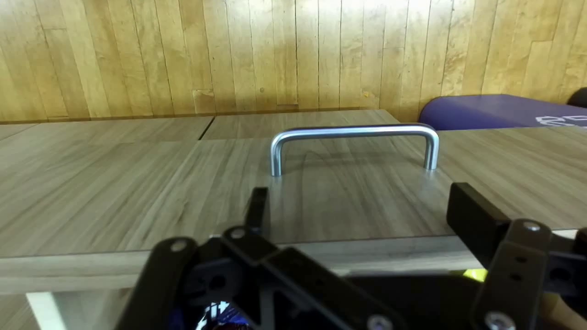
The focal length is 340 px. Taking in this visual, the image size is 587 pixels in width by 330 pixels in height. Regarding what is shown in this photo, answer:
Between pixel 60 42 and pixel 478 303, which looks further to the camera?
pixel 60 42

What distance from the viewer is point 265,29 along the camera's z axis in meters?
0.823

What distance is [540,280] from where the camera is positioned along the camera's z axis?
86 mm

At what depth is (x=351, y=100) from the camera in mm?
901

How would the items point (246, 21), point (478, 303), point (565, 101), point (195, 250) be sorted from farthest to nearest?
point (565, 101) > point (246, 21) > point (195, 250) > point (478, 303)

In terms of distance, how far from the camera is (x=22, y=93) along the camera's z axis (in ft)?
2.851

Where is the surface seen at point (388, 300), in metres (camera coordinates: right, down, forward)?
(0.024, 0.035, 0.087)

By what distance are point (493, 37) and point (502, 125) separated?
360mm

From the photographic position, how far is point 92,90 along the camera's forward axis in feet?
2.853

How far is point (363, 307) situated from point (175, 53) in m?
0.883

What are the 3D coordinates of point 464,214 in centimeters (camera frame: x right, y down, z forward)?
(7.4, 2.2, 14.7)

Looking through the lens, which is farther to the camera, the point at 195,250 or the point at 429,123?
the point at 429,123

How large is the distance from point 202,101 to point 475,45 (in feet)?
2.356

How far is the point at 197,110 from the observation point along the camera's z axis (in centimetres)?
89.5

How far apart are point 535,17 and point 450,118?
37.0cm

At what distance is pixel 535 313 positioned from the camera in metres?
0.073

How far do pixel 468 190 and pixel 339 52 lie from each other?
2.506 ft

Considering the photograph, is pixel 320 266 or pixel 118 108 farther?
pixel 118 108

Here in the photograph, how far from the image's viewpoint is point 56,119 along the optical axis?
896 mm

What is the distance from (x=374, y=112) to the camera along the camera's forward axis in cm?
87.7

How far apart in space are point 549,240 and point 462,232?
0.040 metres

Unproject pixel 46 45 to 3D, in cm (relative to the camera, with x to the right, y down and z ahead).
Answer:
(-61.3, -29.5, 82.6)

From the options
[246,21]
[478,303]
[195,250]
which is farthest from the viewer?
[246,21]
